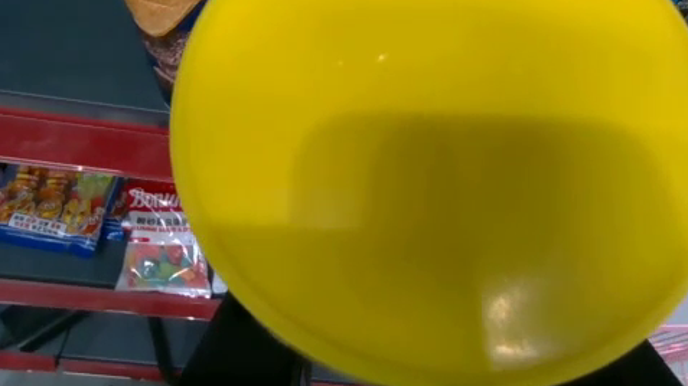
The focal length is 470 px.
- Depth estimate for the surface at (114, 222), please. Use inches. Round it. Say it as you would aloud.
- Twenty-eight inches.
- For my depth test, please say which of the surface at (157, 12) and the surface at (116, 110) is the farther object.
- The surface at (116, 110).
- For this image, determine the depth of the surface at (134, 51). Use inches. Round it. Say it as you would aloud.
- Thirteen inches.
